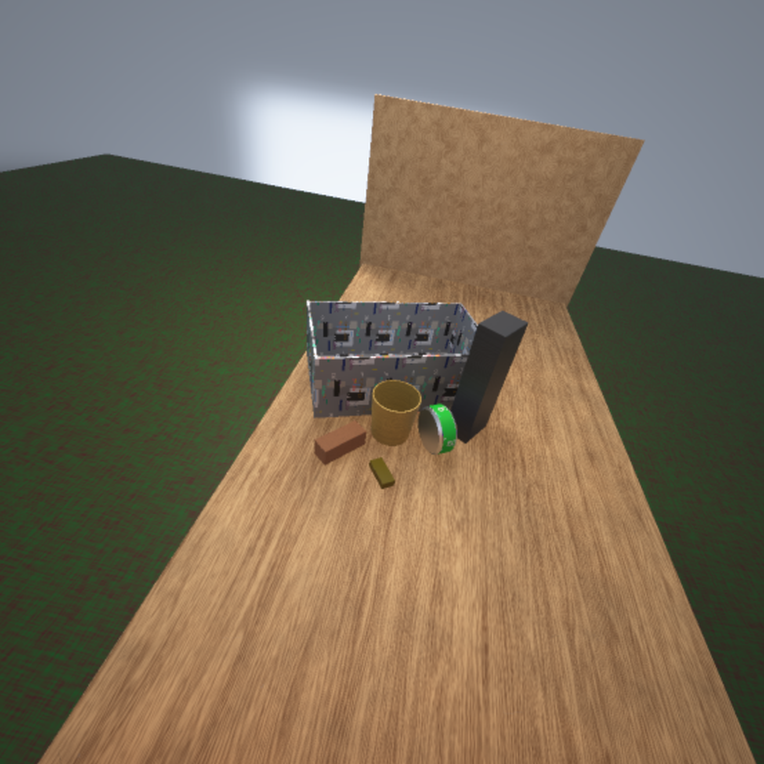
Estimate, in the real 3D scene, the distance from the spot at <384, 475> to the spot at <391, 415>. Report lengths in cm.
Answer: roughly 9.8 centimeters
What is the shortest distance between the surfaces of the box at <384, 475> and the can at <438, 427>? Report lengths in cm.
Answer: roughly 8.5 centimeters
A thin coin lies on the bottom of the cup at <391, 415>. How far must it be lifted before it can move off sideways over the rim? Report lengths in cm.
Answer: roughly 8.6 centimeters
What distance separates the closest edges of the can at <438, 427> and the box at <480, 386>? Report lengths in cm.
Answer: roughly 2.5 centimeters
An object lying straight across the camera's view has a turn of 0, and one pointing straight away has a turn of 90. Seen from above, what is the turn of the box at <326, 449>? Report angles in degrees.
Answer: roughly 40°
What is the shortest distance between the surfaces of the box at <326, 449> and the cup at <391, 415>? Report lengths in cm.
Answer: roughly 2.0 centimeters
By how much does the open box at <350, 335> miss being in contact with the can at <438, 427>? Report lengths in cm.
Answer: roughly 4.5 centimeters
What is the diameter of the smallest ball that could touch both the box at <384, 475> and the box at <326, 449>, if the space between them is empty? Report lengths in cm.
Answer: roughly 4.1 centimeters
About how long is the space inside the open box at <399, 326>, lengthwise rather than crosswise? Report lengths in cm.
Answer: roughly 33.3 centimeters
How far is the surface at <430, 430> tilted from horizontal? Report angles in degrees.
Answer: roughly 89°
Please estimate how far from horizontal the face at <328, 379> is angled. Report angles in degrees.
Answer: roughly 90°
